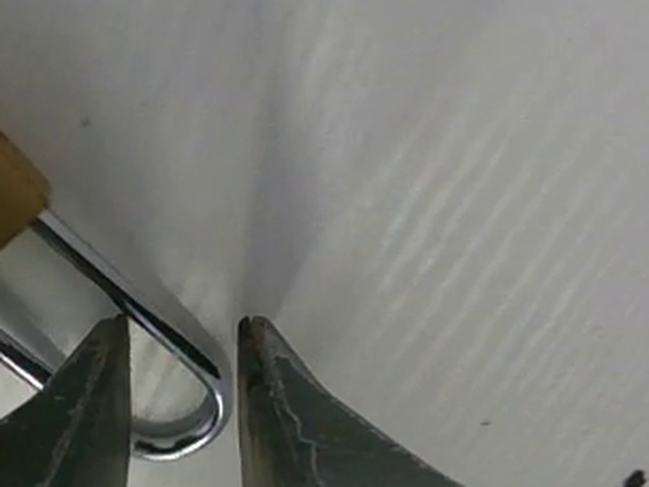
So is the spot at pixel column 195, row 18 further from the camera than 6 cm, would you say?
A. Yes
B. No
A.
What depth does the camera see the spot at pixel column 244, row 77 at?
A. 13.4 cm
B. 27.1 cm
A.
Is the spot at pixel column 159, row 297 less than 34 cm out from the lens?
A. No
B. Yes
B.
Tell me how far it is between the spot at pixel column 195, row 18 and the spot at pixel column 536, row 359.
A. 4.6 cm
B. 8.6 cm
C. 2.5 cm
B.
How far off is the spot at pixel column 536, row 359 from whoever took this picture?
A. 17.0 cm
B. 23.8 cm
A.
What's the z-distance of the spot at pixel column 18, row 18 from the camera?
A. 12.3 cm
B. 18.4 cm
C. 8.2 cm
A.
